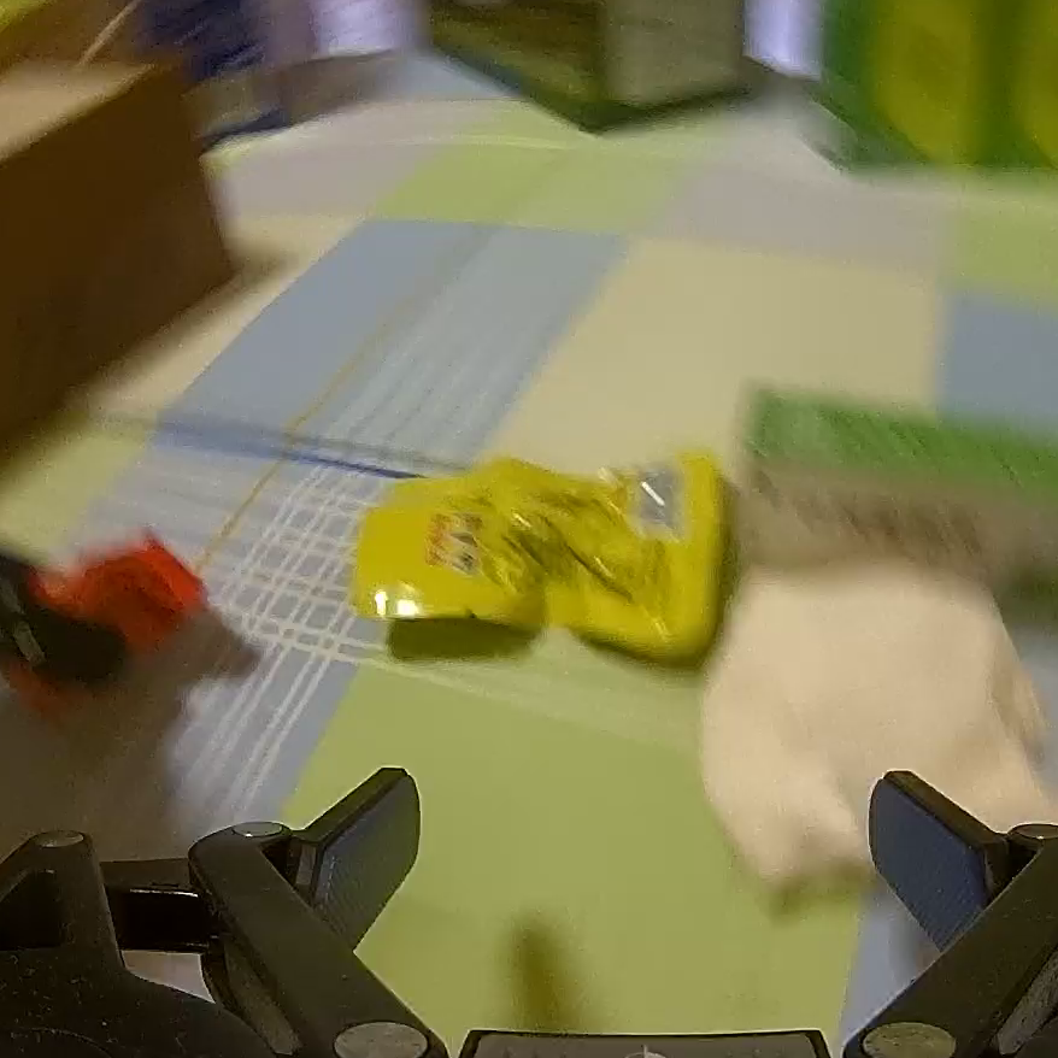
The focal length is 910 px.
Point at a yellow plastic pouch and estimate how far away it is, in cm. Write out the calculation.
Location: (616, 554)
Edges: (363, 526), (722, 560)
Size in pixels = sqrt((722 - 363)**2 + (560 - 526)**2) = 361 px
Physical size ~ 10.6 cm
Depth = focal length * physical size / size in pixels = 910 * 10.6 / 361 = 26.7 cm
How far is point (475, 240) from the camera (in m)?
0.41
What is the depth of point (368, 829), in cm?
11.1
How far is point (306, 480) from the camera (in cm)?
30.6
